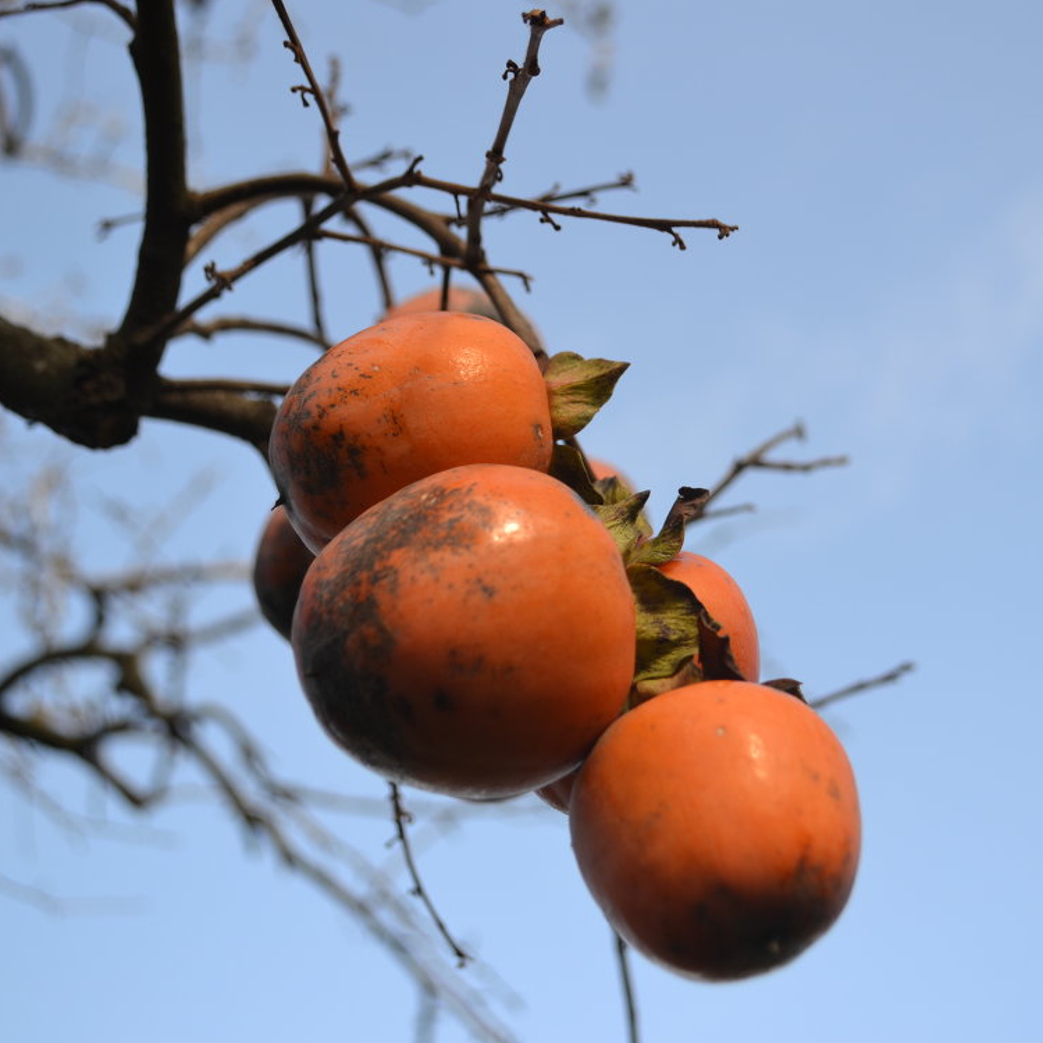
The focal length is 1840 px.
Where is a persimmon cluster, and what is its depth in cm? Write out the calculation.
Location: (545, 637)
Endpoints: (310, 366), (811, 942)
Size in pixels = √((811 − 310)² + (942 − 366)²) = 763 px
Real size ≈ 15.4 cm
Distance = focal length × real size ÷ size in pixels = 1840 × 15.4 ÷ 763 = 37.1 cm
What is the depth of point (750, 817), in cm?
36.0
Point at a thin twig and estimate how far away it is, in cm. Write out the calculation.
Location: (580, 212)
Endpoints: (417, 181), (728, 235)
Size in pixels = √((728 − 417)² + (235 − 181)²) = 316 px
Real size ≈ 7.7 cm
Distance = focal length × real size ÷ size in pixels = 1840 × 7.7 ÷ 316 = 44.8 cm
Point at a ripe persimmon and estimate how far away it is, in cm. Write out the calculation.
Location: (467, 632)
Endpoints: (308, 696), (625, 568)
Size in pixels = √((625 − 308)² + (696 − 568)²) = 342 px
Real size ≈ 6.8 cm
Distance = focal length × real size ÷ size in pixels = 1840 × 6.8 ÷ 342 = 36.6 cm
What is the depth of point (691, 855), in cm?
35.9
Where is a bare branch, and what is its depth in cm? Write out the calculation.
Location: (502, 131)
Endpoints: (469, 269), (543, 11)
Size in pixels = √((543 − 469)² + (269 − 11)²) = 268 px
Real size ≈ 6.3 cm
Distance = focal length × real size ÷ size in pixels = 1840 × 6.3 ÷ 268 = 43.3 cm
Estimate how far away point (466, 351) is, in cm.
40.4
